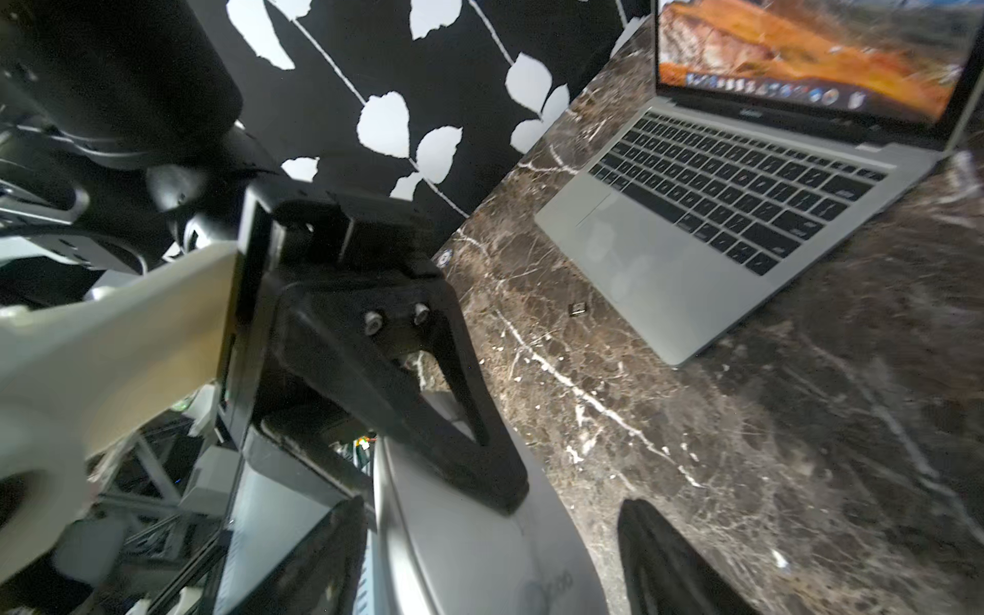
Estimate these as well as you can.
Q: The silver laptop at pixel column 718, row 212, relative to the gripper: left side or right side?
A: right
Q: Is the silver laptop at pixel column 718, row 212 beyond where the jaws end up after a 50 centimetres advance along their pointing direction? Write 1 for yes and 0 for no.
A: 0
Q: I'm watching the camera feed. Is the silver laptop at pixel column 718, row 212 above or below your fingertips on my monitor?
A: above
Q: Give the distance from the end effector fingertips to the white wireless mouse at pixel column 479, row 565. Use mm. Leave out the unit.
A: 14
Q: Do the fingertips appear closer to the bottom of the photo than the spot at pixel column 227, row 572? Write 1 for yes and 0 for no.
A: 0
